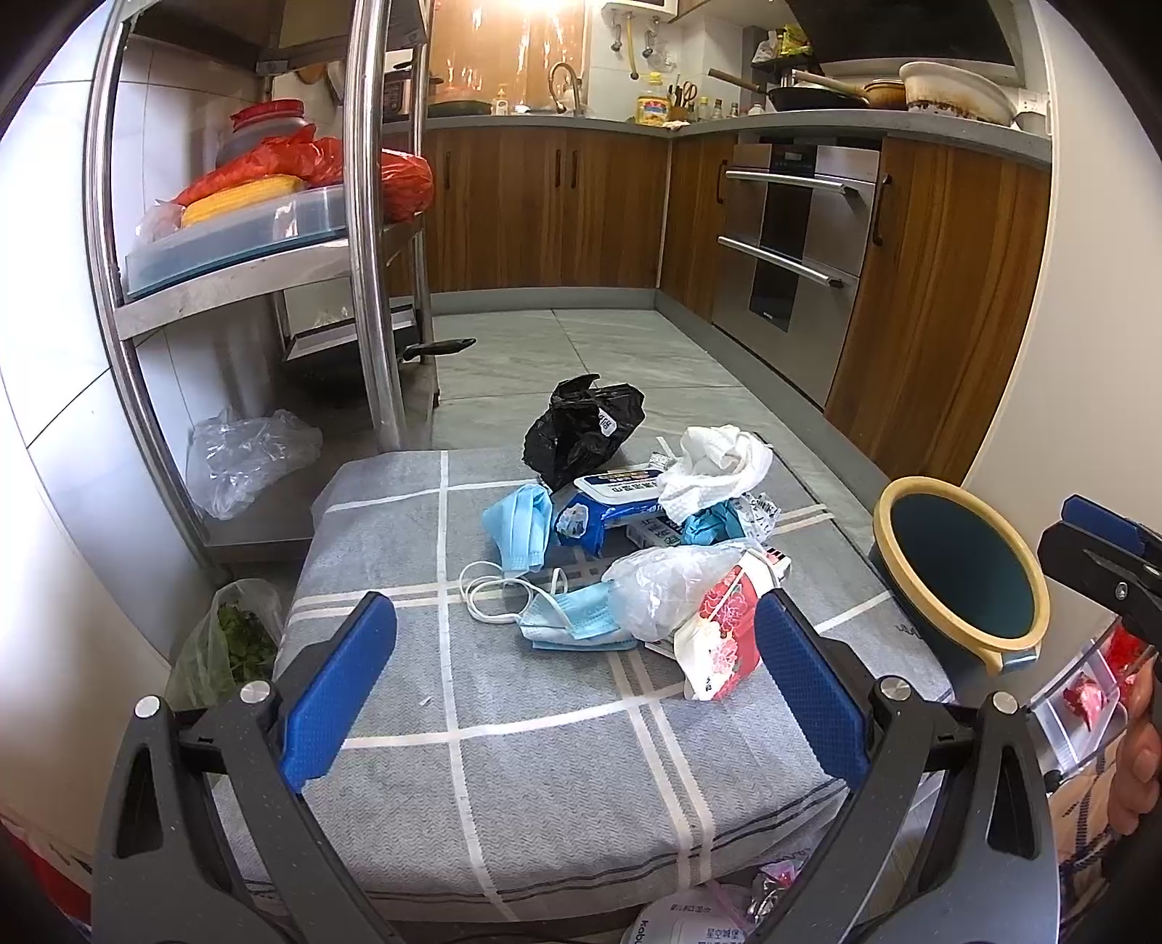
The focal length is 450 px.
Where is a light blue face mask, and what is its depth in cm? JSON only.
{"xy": [518, 522], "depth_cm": 33.0}
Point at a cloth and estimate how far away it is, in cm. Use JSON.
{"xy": [720, 463], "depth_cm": 32.4}
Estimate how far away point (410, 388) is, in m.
0.85
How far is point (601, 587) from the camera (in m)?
0.30
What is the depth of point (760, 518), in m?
0.31
